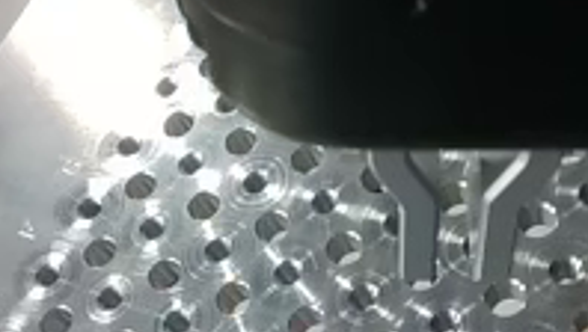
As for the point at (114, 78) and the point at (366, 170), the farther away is the point at (114, 78).
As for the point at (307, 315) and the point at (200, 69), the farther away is the point at (200, 69).
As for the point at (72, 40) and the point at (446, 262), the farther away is the point at (72, 40).
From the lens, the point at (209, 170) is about 233 mm away.
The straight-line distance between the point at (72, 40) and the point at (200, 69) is 44 mm.
